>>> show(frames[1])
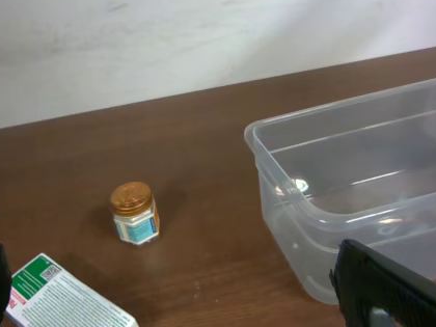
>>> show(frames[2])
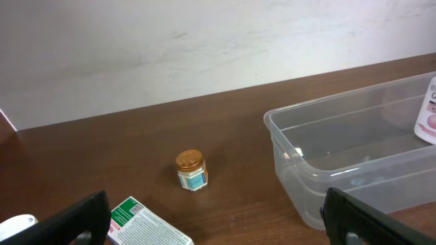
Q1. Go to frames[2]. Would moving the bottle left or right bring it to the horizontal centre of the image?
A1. left

